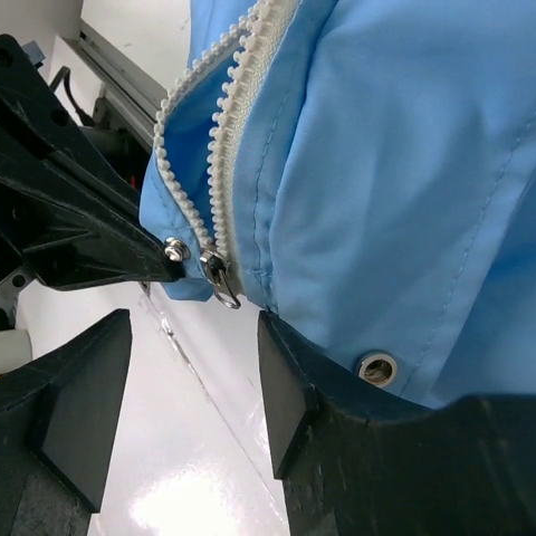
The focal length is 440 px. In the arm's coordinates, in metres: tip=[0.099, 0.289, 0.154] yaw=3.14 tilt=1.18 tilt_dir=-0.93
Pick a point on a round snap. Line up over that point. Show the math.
Round snap: pixel (377, 365)
Where the gripper would land: (417, 295)
Gap right in the picture ≈ 0.045 m, ignoring height (the point only appears left of the landing spot because of the viewpoint)
Gap up in the picture ≈ -0.011 m
Picture right, in the arm's axes = (cos(yaw), sin(yaw)) = (cos(3.14), sin(3.14)) = (-1.000, 0.002)
Picture up, in the arm's axes = (-sin(yaw), cos(yaw)) = (-0.002, -1.000)
Move = gap right × picture right + gap up × picture up = 0.045 × (-1.000, 0.002) + (-0.011) × (-0.002, -1.000) = (-0.045, 0.011) m
Goal = tip + move = (0.099, 0.289) + (-0.045, 0.011) = (0.054, 0.300) m
Distance to move = √((-0.045)² + 0.011²) = 0.046 m
Lined up already (within 0.02 m)? 0.046 ≥ 0.02, so no
